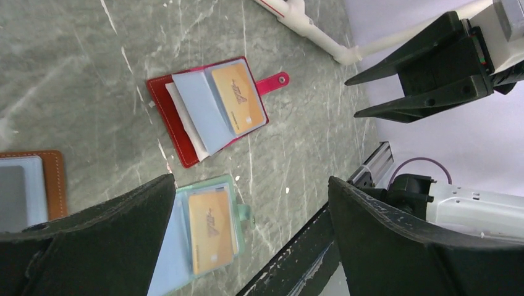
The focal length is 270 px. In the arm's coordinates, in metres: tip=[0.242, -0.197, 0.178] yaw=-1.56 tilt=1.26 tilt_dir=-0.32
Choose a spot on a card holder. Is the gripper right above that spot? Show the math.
Card holder: pixel (277, 81)
Spot straight below the gripper: (135, 193)
Offset right in the picture ≈ 0.173 m
Offset up in the picture ≈ 0.173 m
Picture right, in the arm's axes = (cos(yaw), sin(yaw)) = (cos(-1.56), sin(-1.56)) = (0.011, -1.000)
Picture up, in the arm's axes = (-sin(yaw), cos(yaw)) = (1.000, 0.011)
Move = offset right · picture right + offset up · picture up = 0.173 · (0.011, -1.000) + 0.173 · (1.000, 0.011) = (0.175, -0.171) m
Goal = tip + move = (0.242, -0.197) + (0.175, -0.171) = (0.417, -0.368) m
Length of the move = √(0.175² + (-0.171)²) = 0.245 m
Lined up (within 0.02 m)? 0.245 ≥ 0.02, so no
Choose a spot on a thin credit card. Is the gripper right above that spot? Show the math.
Thin credit card: pixel (232, 77)
Spot straight below the gripper: (135, 193)
Offset right in the picture ≈ 0.096 m
Offset up in the picture ≈ 0.154 m
Picture right, in the arm's axes = (cos(yaw), sin(yaw)) = (cos(-1.56), sin(-1.56)) = (0.011, -1.000)
Picture up, in the arm's axes = (-sin(yaw), cos(yaw)) = (1.000, 0.011)
Move = offset right · picture right + offset up · picture up = 0.096 · (0.011, -1.000) + 0.154 · (1.000, 0.011) = (0.155, -0.094) m
Goal = tip + move = (0.242, -0.197) + (0.155, -0.094) = (0.397, -0.291) m
Length of the move = √(0.155² + (-0.094)²) = 0.181 m
Lined up (within 0.02 m)? 0.181 ≥ 0.02, so no
